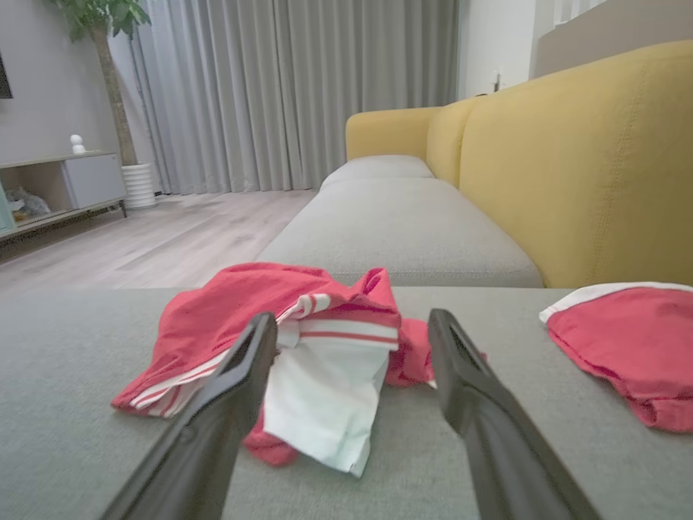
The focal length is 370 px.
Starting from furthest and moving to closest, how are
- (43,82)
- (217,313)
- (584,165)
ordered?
(43,82)
(584,165)
(217,313)

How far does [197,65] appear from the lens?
3.547 metres

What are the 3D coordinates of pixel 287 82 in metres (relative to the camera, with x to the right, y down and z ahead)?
(-0.537, -1.603, 3.534)

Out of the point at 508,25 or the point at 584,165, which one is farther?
the point at 508,25

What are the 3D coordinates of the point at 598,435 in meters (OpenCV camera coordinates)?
(0.165, 0.114, 0.232)

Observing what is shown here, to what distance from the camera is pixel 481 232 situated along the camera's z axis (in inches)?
31.53

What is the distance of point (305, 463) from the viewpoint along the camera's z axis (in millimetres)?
223

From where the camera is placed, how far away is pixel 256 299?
295 millimetres

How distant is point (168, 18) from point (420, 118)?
2.485m

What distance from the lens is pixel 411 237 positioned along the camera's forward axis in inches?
29.76

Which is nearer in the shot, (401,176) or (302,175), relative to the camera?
(401,176)

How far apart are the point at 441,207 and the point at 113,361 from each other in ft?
2.715

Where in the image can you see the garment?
(256, 307)

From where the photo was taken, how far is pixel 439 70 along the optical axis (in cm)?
340.3

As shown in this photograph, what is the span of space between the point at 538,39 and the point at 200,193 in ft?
10.679

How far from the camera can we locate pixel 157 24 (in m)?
3.463

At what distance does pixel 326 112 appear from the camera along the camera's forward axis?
11.788 feet

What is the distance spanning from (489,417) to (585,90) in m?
0.735
